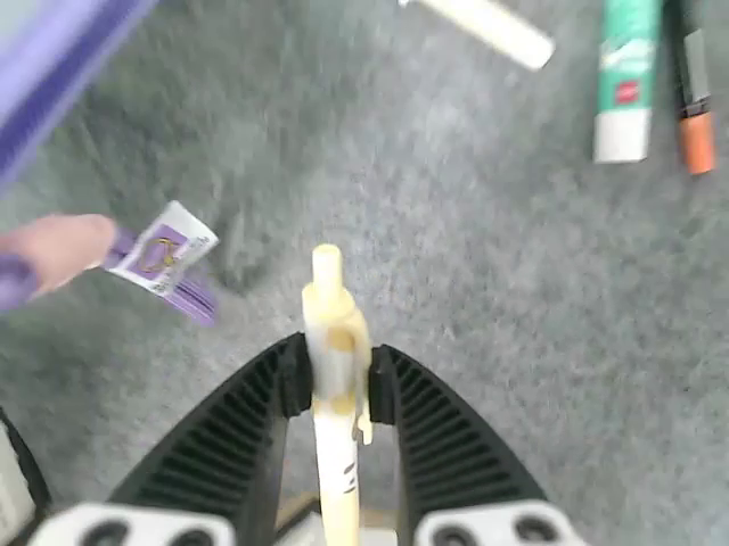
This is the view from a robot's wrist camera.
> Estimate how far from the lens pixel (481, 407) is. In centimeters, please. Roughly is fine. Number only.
26
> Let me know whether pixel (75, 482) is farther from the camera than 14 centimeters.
yes
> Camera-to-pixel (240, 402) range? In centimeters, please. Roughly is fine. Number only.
10
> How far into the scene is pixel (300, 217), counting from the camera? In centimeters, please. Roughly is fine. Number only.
24
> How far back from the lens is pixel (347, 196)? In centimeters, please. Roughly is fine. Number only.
24
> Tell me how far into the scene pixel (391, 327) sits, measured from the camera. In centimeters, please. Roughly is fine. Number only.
25
